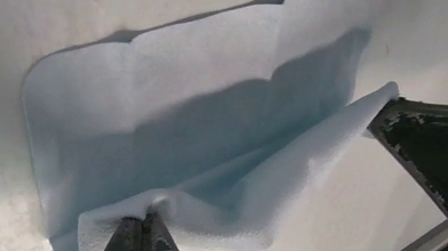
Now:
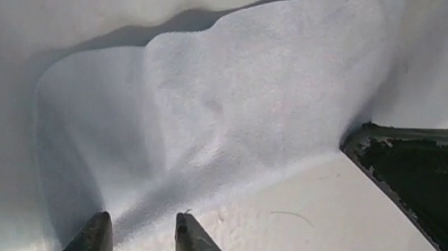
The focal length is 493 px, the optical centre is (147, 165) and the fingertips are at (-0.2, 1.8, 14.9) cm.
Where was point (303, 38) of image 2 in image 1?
[286, 39]
